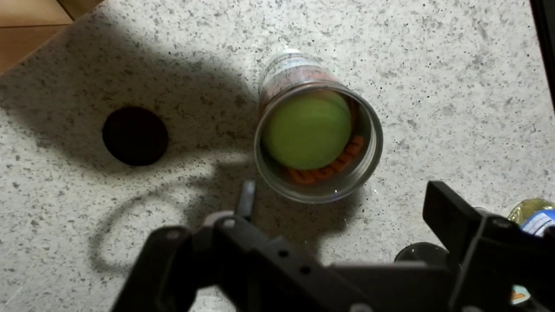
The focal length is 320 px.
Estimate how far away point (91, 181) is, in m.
0.42
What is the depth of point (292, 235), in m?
0.48
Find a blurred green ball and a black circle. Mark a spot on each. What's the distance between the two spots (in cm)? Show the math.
Blurred green ball: pixel (308, 130), depth ~ 20.0 cm
Black circle: pixel (135, 136), depth ~ 39.7 cm
Gap in the image plane ~ 19.7 cm
Depth gap = 39.7 - 20.0 = 19.7 cm
Straight-line distance = sqrt(gap in the image plane**2 + depth gap**2) = sqrt(19.7**2 + 19.7**2) = 27.9 cm
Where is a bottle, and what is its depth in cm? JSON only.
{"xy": [540, 222], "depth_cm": 45.2}
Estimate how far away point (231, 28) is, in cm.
36.3
